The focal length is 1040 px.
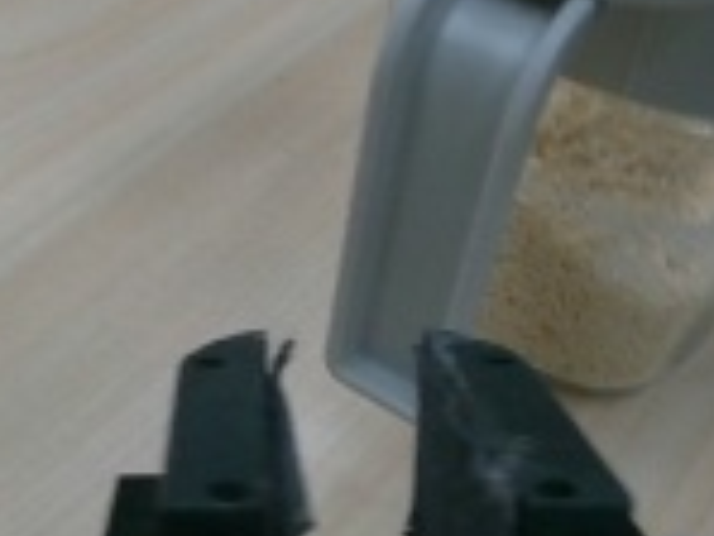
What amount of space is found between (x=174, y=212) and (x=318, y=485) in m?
0.077

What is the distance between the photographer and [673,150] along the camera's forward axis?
0.164 m

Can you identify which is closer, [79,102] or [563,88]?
[563,88]

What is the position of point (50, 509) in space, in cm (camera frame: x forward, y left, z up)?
(17.6, 5.4, -4.2)

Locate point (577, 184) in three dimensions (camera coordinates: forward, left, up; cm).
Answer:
(17.3, -3.5, 1.3)

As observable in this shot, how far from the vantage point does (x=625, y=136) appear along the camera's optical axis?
0.539 ft

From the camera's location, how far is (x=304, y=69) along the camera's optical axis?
10.79 inches

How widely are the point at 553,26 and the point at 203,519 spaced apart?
82mm

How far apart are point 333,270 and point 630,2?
4.11 inches

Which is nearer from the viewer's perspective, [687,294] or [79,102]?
[687,294]

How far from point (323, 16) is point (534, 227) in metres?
0.133

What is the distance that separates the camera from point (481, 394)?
0.094 meters

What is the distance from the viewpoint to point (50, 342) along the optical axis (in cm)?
20.3

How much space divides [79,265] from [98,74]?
68mm

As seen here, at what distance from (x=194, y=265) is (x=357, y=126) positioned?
0.204 ft

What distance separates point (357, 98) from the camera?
26.7 cm

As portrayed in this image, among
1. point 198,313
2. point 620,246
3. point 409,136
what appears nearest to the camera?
point 409,136

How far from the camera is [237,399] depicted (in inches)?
3.66

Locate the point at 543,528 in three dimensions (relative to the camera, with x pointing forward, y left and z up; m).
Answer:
(0.076, -0.013, -0.019)

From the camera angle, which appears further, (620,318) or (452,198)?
(620,318)

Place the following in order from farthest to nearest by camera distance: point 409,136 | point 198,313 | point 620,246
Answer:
point 198,313, point 620,246, point 409,136

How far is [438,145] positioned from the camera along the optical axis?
0.145 metres

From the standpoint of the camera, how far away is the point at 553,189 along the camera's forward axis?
17.5 cm
